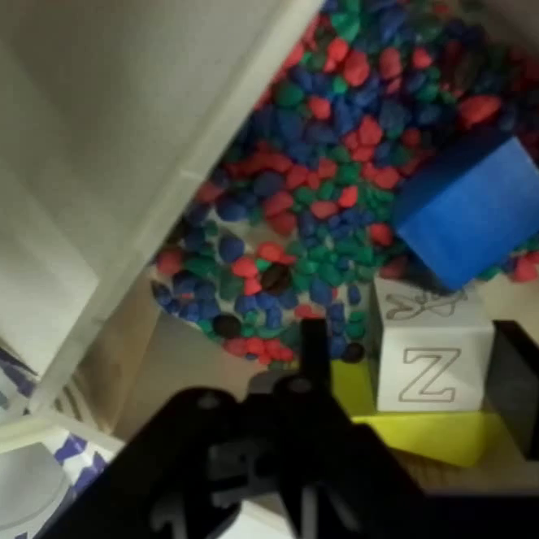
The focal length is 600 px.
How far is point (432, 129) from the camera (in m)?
0.159
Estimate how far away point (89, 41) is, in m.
0.153
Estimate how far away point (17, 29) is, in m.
0.151
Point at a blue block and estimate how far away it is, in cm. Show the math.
Location: (480, 211)
Endpoints: (415, 255), (531, 158)
Span in pixels = √((531 − 415)² + (255 − 158)²) = 151 px
True span ≈ 3.6 cm
Distance from the camera = focal length × true span / span in pixels = 600 × 3.6 / 151 = 14.3 cm
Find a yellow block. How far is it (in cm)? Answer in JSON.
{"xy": [435, 435], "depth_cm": 17.1}
